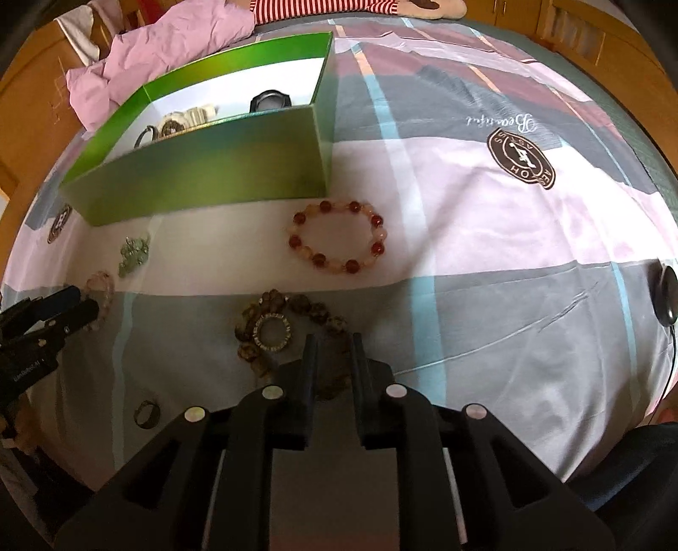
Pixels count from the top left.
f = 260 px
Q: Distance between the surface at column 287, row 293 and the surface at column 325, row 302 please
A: 2.3 centimeters.
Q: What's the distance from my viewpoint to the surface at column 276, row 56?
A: 22.1 centimeters.
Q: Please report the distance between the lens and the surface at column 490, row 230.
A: 15.6 centimeters.
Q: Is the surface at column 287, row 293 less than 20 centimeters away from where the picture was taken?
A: Yes.
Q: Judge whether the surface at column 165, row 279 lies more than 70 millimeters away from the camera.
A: Yes.
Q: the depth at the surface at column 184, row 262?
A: 16.6 centimeters.
